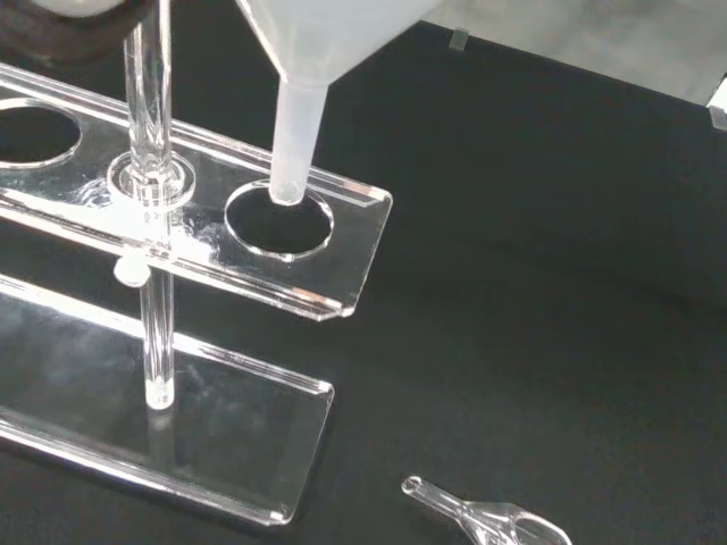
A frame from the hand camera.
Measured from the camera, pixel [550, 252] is 0.593 m away.
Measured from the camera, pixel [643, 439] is 0.486 m away.
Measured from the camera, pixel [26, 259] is 0.480 m away.
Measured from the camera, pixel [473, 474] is 0.441 m away.
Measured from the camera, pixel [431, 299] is 0.530 m away.
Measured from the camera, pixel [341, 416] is 0.448 m away.
